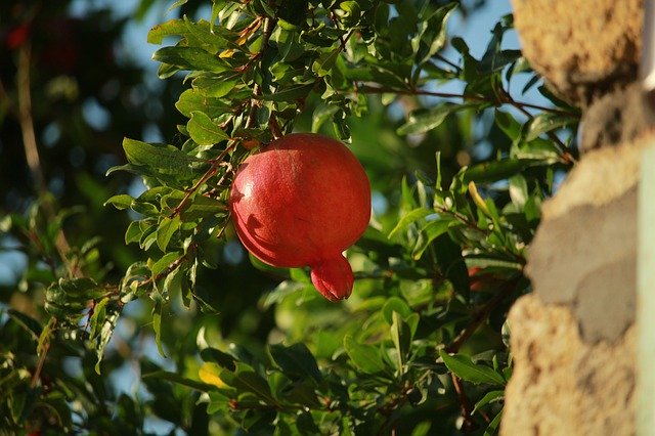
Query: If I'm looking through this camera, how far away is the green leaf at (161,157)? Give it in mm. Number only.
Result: 1014
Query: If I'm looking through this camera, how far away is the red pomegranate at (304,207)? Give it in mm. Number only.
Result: 945
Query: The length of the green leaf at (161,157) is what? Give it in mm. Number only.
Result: 51
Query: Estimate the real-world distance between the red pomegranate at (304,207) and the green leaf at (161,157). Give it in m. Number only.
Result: 0.118
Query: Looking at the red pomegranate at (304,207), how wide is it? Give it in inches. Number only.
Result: 3.2
